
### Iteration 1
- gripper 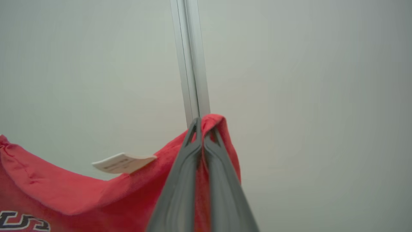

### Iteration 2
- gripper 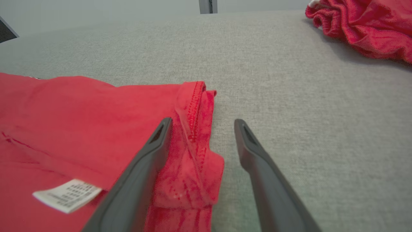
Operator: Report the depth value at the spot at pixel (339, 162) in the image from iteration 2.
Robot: 0.106 m
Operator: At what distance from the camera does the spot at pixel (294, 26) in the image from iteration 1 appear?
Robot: 0.369 m
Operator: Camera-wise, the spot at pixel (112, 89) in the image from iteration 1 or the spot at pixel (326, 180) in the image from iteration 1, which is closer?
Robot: the spot at pixel (326, 180) in the image from iteration 1
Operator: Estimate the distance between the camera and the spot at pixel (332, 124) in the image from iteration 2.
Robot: 0.122 m
